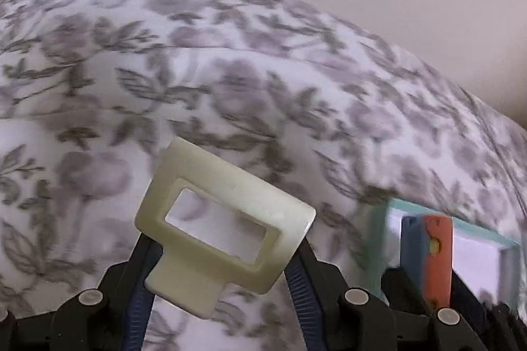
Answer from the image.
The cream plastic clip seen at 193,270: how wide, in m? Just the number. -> 0.050
